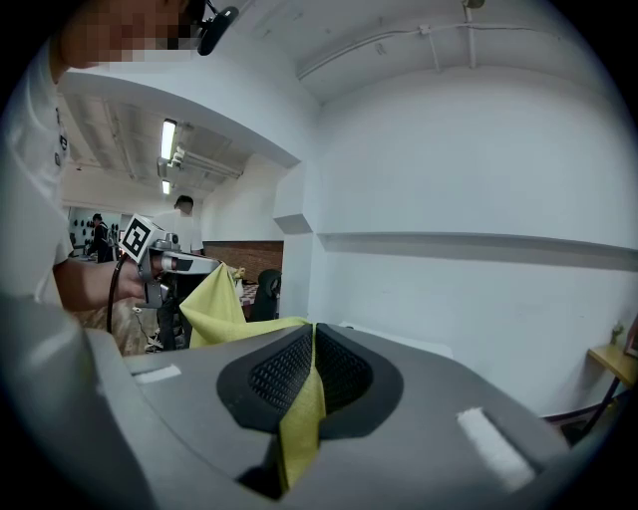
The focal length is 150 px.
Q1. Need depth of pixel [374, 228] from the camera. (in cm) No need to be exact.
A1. 102 cm

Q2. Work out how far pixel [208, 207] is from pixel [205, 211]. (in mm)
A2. 489 mm

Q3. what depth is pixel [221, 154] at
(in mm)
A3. 2633 mm

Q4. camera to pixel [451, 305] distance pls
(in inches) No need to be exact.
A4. 31 in

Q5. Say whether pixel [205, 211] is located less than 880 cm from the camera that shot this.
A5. yep

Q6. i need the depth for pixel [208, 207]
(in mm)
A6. 4667 mm

